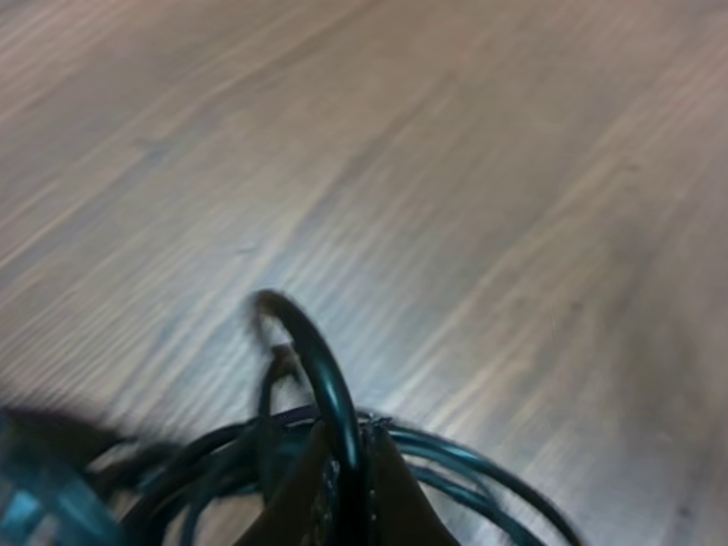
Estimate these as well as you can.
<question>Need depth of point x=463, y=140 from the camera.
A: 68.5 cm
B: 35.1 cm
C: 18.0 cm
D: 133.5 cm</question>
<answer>B</answer>
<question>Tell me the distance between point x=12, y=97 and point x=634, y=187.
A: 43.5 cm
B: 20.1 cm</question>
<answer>A</answer>
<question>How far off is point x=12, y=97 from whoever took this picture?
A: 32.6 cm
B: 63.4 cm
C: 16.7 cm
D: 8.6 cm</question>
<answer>A</answer>
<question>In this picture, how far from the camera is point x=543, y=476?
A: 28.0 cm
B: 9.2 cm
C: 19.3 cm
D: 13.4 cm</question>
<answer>A</answer>
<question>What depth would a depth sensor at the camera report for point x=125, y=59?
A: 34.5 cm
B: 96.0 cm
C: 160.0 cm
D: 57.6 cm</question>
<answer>A</answer>
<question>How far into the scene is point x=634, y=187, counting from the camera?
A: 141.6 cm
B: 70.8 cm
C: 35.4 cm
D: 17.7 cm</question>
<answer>C</answer>
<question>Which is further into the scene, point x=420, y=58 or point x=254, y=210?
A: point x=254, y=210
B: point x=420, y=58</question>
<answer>B</answer>
